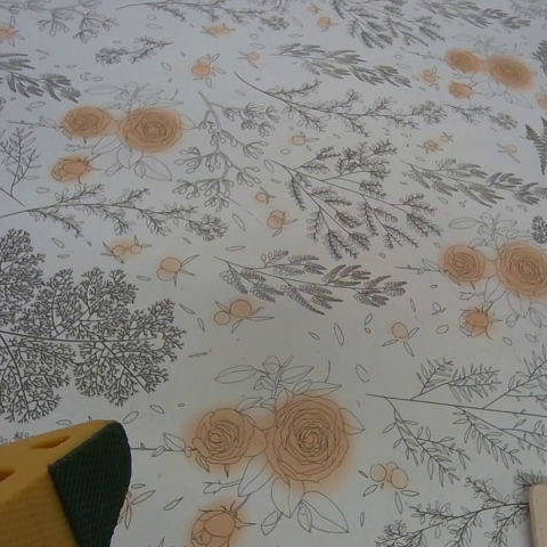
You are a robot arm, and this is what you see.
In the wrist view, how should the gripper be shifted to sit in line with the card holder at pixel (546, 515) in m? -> 0.104 metres to the right and 0.133 metres down
